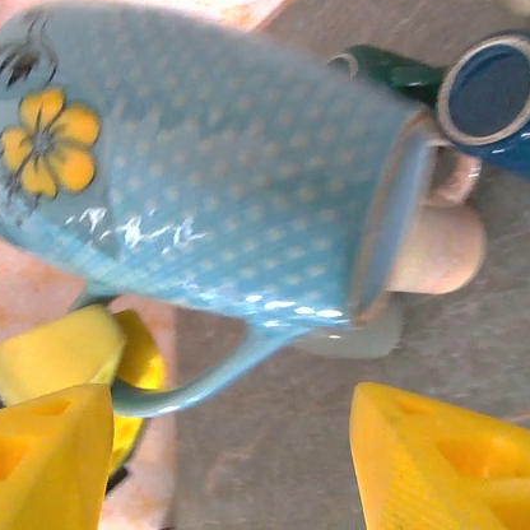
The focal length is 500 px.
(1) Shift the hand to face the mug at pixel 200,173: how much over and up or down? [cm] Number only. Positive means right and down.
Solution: [-0.6, -3.7]
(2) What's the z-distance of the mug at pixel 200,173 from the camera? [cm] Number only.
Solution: 10.0
